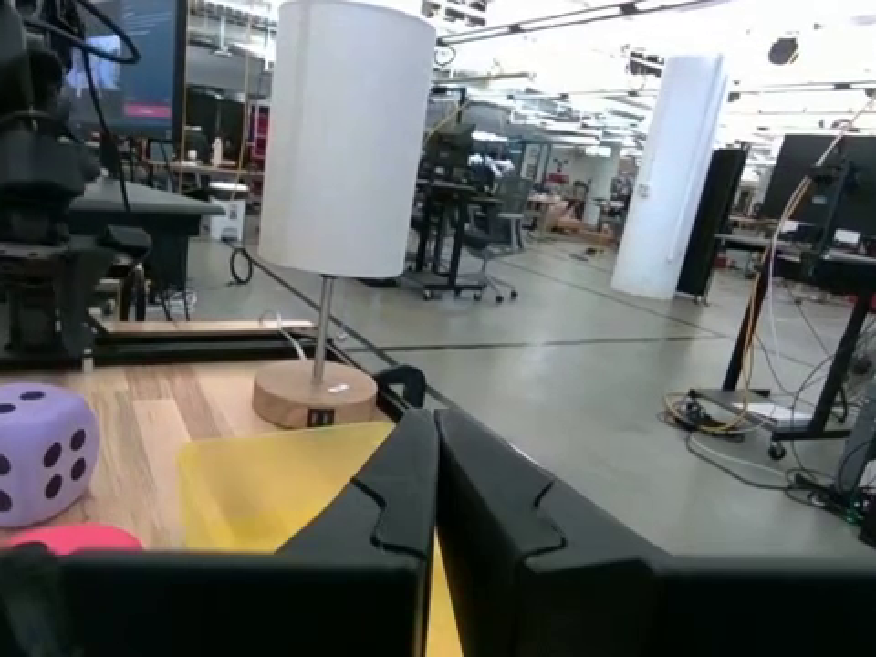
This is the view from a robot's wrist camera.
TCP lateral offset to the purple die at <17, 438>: left 255 millimetres
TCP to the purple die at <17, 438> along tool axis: 252 millimetres
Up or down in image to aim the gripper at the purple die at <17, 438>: down
